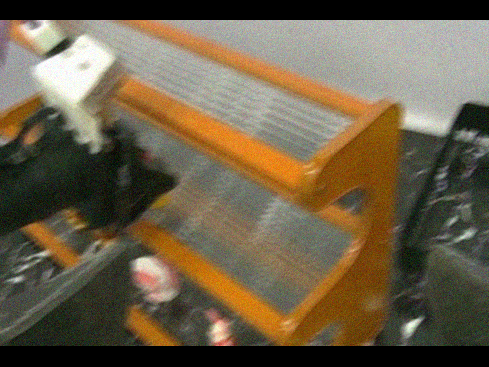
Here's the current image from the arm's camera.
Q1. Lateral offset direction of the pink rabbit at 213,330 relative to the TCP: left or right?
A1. left

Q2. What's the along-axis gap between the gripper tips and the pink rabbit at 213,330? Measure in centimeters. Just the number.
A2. 15.4

